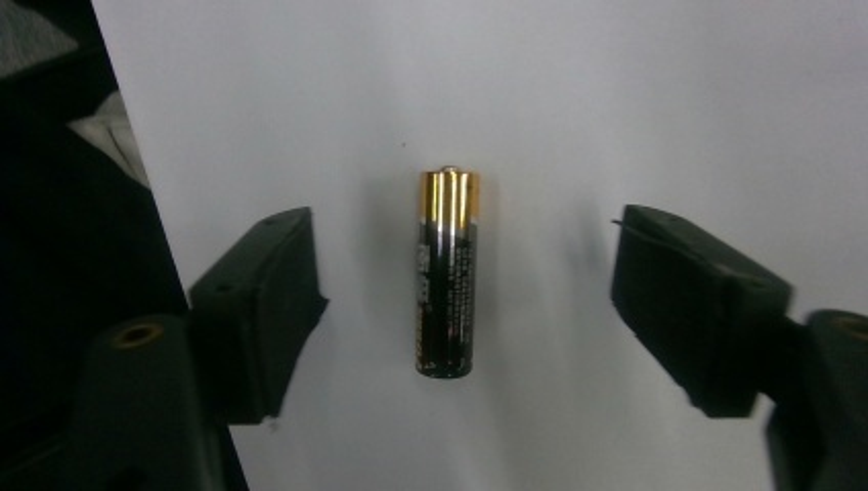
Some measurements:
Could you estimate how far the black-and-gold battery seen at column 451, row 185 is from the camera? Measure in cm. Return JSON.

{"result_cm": 10.1}

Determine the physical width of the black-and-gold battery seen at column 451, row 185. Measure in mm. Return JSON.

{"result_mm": 13}

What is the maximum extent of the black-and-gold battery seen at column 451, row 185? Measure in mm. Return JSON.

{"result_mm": 50}

